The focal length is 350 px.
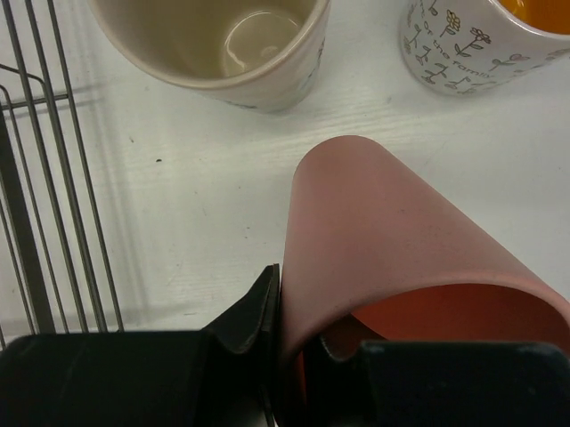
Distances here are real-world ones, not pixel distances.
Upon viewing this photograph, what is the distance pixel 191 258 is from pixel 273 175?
9.5cm

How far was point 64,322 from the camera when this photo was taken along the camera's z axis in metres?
0.300

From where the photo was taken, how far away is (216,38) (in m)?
0.240

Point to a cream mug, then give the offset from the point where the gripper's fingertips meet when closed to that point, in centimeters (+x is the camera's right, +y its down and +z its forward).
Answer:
[214,41], offset (-5.2, -13.9, 8.7)

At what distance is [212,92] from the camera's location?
0.445 ft

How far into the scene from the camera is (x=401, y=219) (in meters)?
0.101

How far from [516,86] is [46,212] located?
0.375 m

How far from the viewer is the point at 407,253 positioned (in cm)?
8.5

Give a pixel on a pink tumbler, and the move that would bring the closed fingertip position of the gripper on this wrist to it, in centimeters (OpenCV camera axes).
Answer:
(384, 241), offset (2.6, -1.2, -5.7)

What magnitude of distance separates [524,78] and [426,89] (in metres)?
0.067

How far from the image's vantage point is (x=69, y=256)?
0.290m

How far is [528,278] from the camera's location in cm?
8.0

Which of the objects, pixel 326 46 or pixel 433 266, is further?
pixel 326 46

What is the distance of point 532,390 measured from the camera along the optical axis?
30 mm

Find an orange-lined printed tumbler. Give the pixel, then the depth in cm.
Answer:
[485, 36], 15.1 cm

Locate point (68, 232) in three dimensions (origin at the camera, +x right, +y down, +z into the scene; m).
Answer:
(-0.186, 0.011, 0.289)

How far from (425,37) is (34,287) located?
247 mm

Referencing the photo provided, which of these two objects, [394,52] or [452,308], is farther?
[394,52]

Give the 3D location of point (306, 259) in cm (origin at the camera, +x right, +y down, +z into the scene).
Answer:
(0.4, 1.2, 10.5)

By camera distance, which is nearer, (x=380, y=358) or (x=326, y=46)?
(x=380, y=358)
